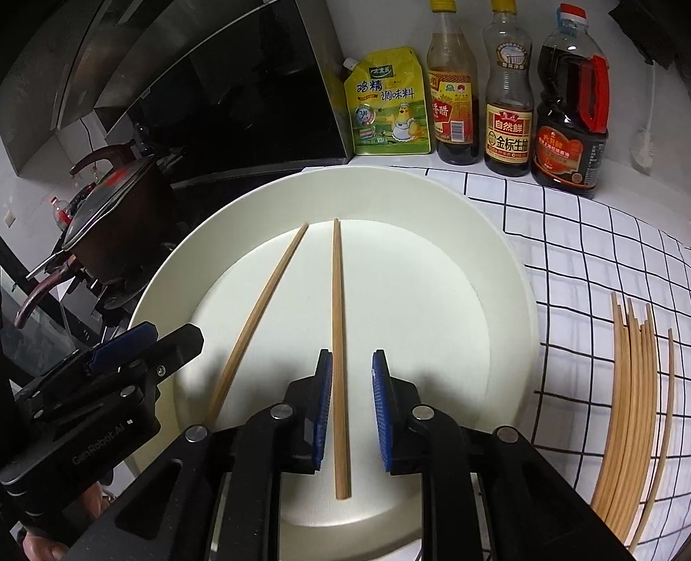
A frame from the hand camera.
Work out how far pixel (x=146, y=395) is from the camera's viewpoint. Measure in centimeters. About 7.9 centimeters.
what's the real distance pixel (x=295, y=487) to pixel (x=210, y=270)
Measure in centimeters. About 21.3 centimeters.
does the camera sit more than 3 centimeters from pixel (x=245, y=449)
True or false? True.
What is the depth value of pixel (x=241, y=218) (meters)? About 0.256 meters.
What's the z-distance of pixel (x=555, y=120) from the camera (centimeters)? About 20.3 centimeters.
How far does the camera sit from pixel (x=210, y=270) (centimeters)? About 25.6 centimeters.
